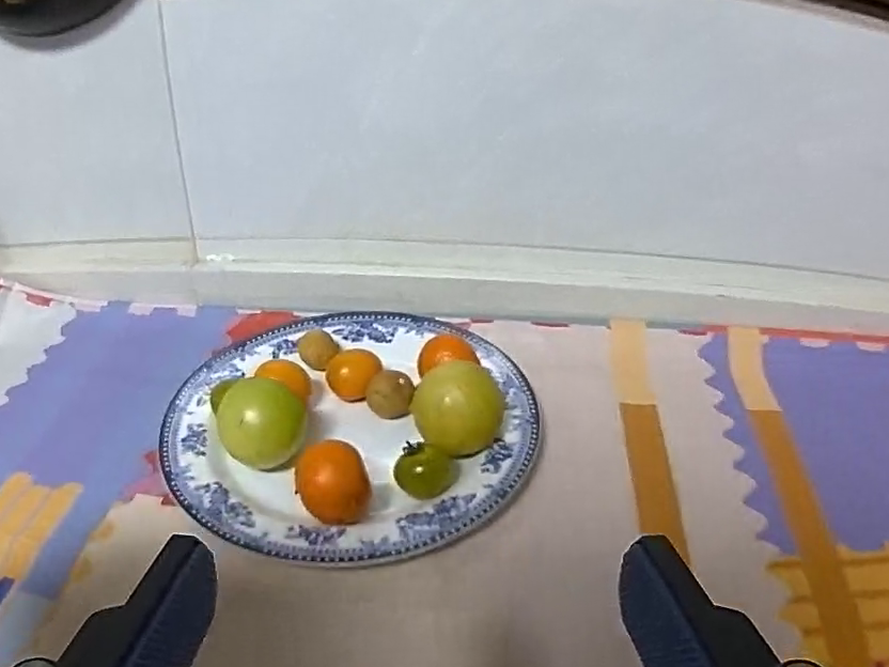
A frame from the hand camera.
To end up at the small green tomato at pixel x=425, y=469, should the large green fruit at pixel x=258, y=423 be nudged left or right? Right.
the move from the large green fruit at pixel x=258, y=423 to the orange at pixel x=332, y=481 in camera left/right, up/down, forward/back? 4cm to the right, 2cm down, 3cm back.
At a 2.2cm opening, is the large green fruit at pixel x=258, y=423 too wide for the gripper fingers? Yes.
